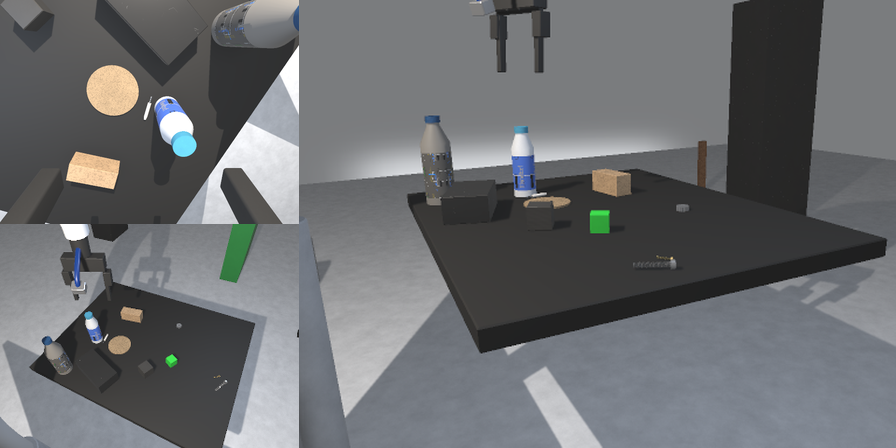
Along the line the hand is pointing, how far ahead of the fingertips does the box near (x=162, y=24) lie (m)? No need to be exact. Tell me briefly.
Approximately 0.22 m.
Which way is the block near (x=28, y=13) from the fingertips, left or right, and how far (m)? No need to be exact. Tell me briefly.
About 0.16 m left, I think.
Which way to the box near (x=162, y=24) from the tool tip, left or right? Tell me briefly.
Right, no doubt.
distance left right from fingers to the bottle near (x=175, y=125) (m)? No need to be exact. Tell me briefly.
Just about 0.04 m right.
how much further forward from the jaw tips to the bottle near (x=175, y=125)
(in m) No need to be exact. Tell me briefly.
That'd be 0.14 m.
